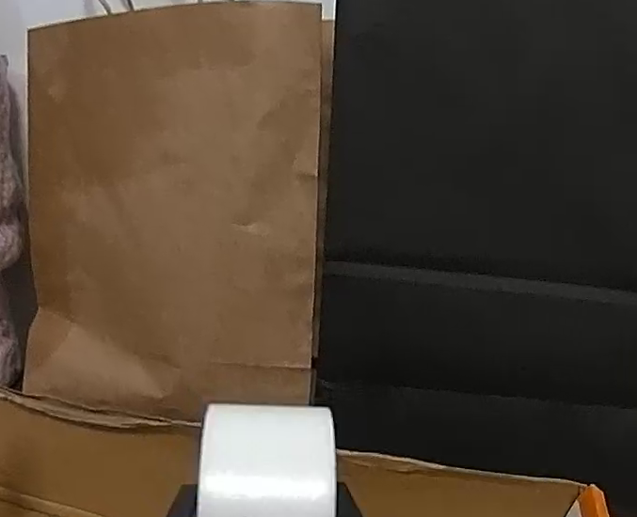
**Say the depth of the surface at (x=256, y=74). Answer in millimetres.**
393 mm

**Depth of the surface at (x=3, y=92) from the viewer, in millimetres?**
427 mm

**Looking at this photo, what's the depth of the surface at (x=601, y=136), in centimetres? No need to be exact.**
32 cm

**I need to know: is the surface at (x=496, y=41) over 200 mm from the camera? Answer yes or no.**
yes

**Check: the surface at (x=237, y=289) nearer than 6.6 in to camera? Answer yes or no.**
no

